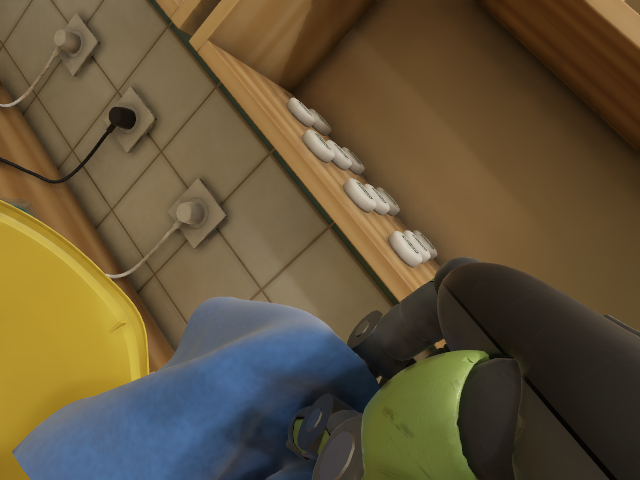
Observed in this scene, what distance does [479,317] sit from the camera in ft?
0.333

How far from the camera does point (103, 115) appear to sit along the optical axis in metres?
0.847

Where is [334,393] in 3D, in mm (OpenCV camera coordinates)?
(5, 51, 154)

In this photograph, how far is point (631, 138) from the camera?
50.5 centimetres

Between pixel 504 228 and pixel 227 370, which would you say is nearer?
pixel 227 370

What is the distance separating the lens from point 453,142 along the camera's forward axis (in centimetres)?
59.9

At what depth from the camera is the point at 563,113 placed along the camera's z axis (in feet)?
1.807

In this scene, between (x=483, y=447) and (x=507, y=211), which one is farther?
(x=507, y=211)

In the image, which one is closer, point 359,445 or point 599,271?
point 359,445

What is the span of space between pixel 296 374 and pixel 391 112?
537 millimetres

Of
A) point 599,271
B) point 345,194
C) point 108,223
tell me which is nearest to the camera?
point 345,194

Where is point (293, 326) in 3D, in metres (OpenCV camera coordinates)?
(-0.009, 0.030, 0.159)

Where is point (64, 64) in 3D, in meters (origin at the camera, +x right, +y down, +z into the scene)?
(-0.487, -0.335, 0.883)

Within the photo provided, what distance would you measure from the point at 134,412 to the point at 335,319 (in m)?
0.533

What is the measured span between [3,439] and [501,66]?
2.174ft

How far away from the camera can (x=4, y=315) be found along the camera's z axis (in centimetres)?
40.5

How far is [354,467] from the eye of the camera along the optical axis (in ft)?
0.333

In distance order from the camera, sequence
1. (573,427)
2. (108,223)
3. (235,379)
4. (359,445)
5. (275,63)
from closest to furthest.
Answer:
(573,427), (359,445), (235,379), (275,63), (108,223)

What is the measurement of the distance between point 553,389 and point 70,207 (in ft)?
3.010

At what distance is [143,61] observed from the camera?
810mm

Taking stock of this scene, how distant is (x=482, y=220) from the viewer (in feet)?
1.925

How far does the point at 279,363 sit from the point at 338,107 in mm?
560

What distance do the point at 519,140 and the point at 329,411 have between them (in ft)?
1.726
